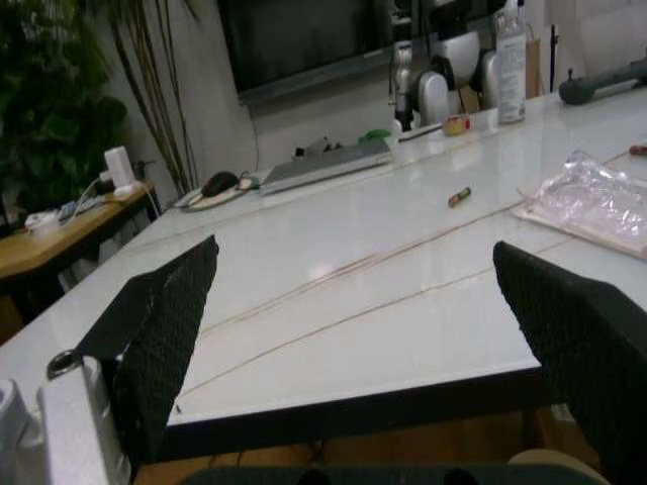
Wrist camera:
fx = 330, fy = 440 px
The estimated depth of the spot at pixel 209,118 from the camera is 2.5m.
From the viewpoint of this photo, the spot at pixel 514,119 is 0.7m away.
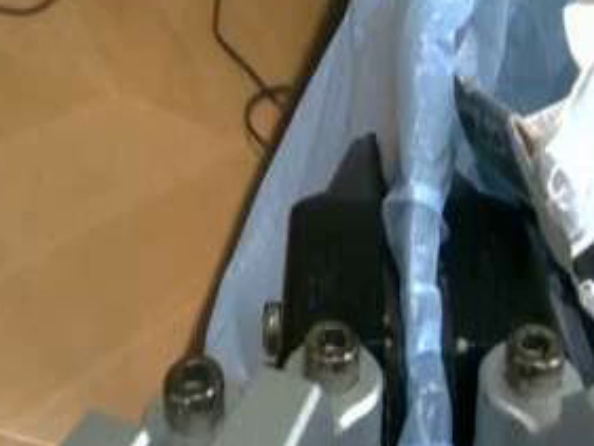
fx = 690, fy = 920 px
The estimated depth of the spot at pixel 94,7 from the camera is 1.1m.
From the viewpoint of this photo, the spot at pixel 144,375 is 0.9m away.
